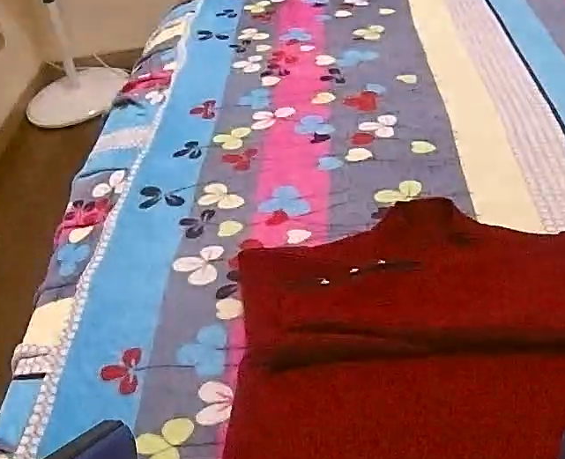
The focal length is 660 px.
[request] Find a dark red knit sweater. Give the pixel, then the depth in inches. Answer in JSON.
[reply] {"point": [442, 386], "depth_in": 26.0}
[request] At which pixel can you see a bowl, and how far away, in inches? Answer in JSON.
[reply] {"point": null, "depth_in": null}
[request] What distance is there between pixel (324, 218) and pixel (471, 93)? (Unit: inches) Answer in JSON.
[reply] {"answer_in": 16.8}
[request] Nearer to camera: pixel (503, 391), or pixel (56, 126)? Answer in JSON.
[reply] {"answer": "pixel (503, 391)"}
